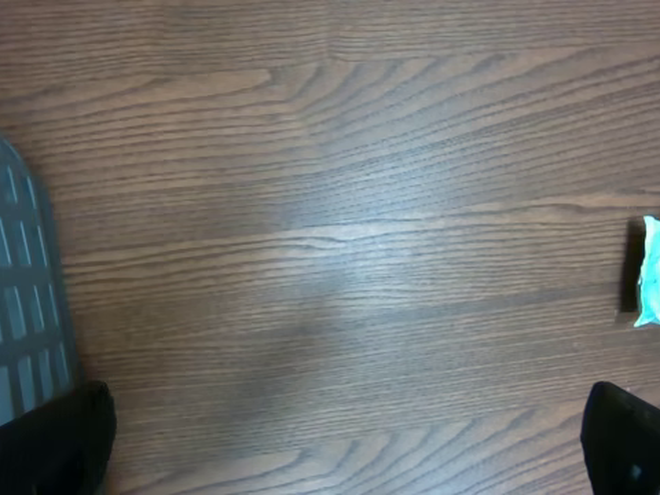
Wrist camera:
Input: Please report how much more distance separates the camera from point x=344, y=242 than from point x=8, y=223.
A: 27 centimeters
B: 9 centimeters
C: 46 centimeters
D: 15 centimeters
Output: B
Input: Camera distance of point x=252, y=83?
A: 20 centimeters
B: 33 centimeters
Output: B
Input: What's the distance to point x=583, y=310 from the camera position?
A: 17 centimeters
B: 35 centimeters
Output: B
Input: How far from the camera would you say point x=491, y=362 is?
A: 34 centimeters
B: 74 centimeters
Output: A
Input: Is the gap between the camera and point x=502, y=321 smaller than 48 centimeters?
A: No
B: Yes
Output: B
Input: I want to know how far point x=112, y=92 is from the camera.
A: 11 centimeters
B: 19 centimeters
C: 32 centimeters
D: 55 centimeters
Output: C
